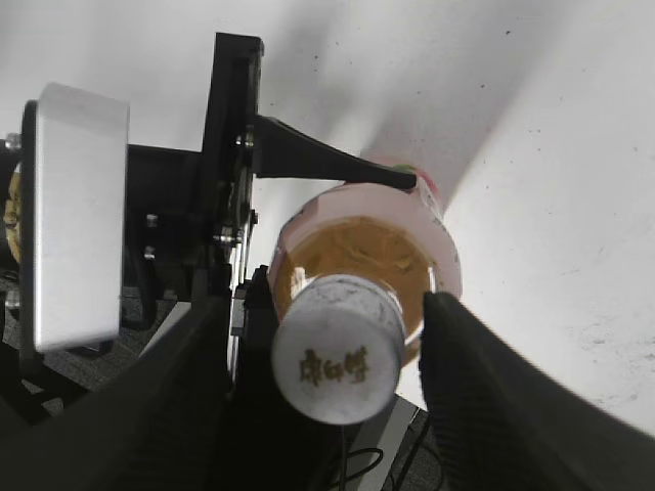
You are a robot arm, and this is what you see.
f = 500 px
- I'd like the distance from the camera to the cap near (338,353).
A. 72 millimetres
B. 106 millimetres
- B
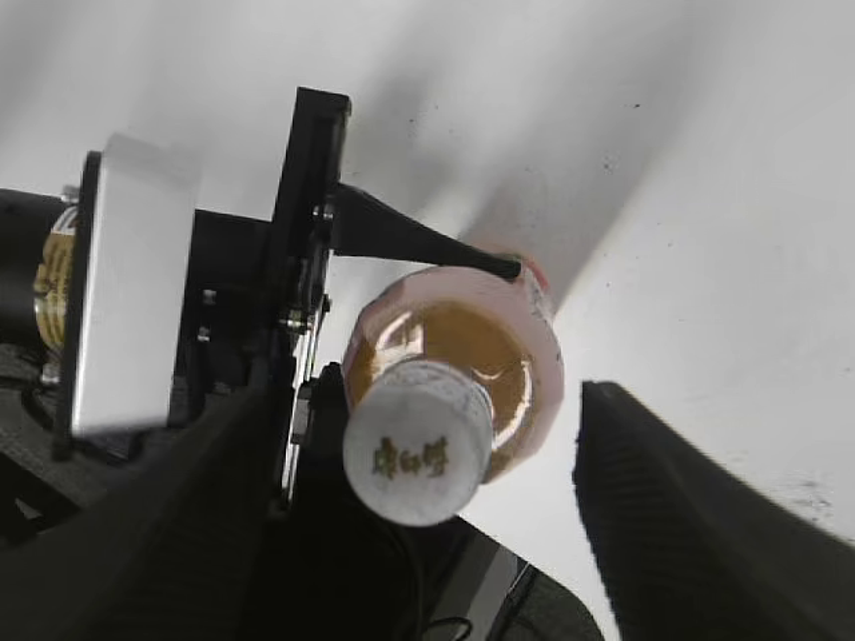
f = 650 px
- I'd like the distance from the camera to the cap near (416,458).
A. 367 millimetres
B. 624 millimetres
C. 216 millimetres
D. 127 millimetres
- D
